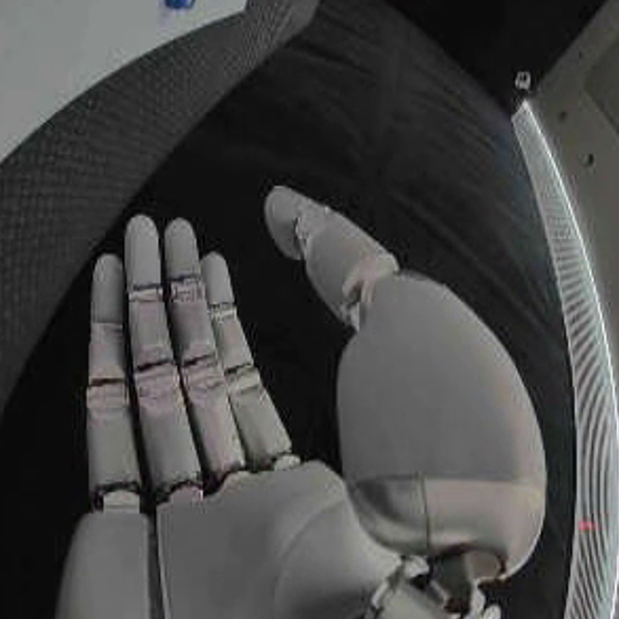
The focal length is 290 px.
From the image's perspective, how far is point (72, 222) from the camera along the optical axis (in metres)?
0.185

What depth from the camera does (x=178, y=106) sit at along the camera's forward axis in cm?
26.9

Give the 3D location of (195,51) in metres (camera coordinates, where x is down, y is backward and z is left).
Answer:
(-0.222, -0.244, 0.122)

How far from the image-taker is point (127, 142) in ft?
0.702

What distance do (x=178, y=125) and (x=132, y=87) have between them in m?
0.111

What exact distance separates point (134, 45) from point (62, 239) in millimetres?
138

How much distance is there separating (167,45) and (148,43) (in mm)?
35

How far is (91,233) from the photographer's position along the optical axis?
0.712 feet

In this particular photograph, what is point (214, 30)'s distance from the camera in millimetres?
254

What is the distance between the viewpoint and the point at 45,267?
172 millimetres

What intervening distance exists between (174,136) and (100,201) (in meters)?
0.123

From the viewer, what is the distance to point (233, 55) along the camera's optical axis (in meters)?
0.334

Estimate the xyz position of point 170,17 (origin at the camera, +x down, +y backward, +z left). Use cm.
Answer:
(-19.7, -17.4, 11.7)

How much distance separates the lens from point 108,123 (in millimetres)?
177

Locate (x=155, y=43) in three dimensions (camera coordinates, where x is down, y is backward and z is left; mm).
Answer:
(-178, -176, 128)

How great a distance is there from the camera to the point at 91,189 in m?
0.193
